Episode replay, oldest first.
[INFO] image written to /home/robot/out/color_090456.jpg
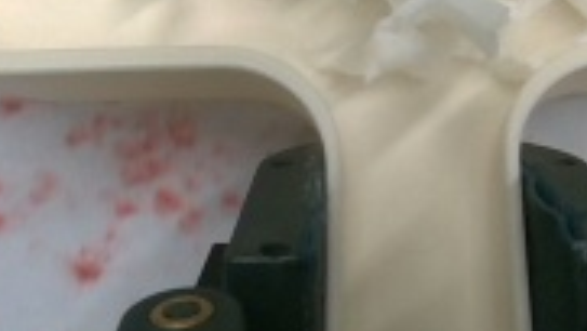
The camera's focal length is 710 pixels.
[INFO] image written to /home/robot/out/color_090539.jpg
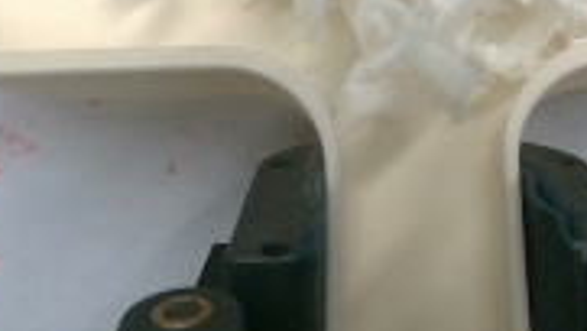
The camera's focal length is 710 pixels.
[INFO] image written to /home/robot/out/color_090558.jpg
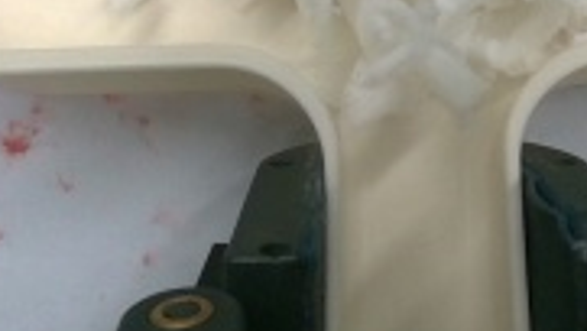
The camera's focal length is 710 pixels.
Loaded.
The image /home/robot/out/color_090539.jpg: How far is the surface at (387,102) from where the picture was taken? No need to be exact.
I'd estimate 102 mm.
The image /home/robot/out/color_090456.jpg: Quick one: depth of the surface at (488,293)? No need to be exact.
The surface at (488,293) sits about 93 mm away.
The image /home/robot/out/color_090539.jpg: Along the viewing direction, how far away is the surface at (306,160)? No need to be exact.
It's roughly 91 mm from the lens.
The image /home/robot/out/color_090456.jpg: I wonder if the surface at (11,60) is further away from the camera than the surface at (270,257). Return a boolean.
True
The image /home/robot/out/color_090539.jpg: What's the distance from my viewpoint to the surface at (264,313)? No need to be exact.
It's about 68 mm away.
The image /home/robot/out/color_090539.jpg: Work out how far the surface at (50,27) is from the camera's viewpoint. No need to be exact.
The camera is 117 mm from the surface at (50,27).
